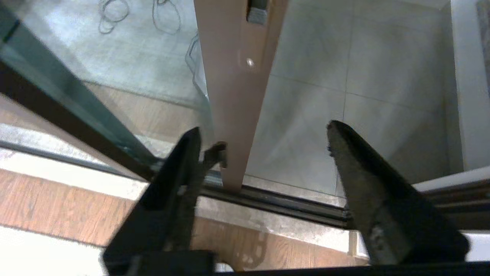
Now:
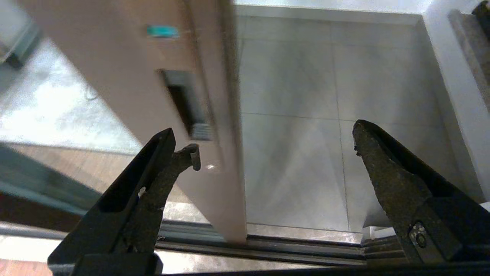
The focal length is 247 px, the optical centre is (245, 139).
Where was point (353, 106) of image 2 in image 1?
[362, 81]
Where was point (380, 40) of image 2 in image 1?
[402, 19]
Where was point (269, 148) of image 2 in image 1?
[274, 109]
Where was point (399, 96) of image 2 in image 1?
[408, 78]
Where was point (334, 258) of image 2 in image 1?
[318, 216]
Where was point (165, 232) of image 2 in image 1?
hidden
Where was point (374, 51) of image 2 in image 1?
[394, 29]
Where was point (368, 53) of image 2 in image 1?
[387, 31]
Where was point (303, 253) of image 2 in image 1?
[290, 208]
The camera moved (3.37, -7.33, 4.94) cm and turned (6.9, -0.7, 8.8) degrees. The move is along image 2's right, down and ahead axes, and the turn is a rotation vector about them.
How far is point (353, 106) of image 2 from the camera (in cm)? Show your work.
Match in image 1: (362, 81)
Lens distortion: small
With the camera's turn undone = (362, 81) rotated by (-6.9, 0.7, -8.8) degrees = (355, 94)
Parallax in y = 94 - 106 = -12 px
Pixels from centre = 94 - 139 = -45 px
Depth = (focal length · move down - pixels from centre · move ahead) / parallax = (247 · (-7.33) - (-45) · 4.94) / (-12) = (-1810.51 - (-222.3)) / (-12) = -1588.21 / (-12) = 132.4 cm
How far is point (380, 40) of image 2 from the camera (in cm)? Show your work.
Match in image 1: (402, 19)
Lens distortion: small
With the camera's turn undone = (402, 19) rotated by (-6.9, 0.7, -8.8) degrees = (380, 32)
Parallax in y = 32 - 40 = -8 px, too small to triangulate
Depth by eye ≈ 144.0 cm
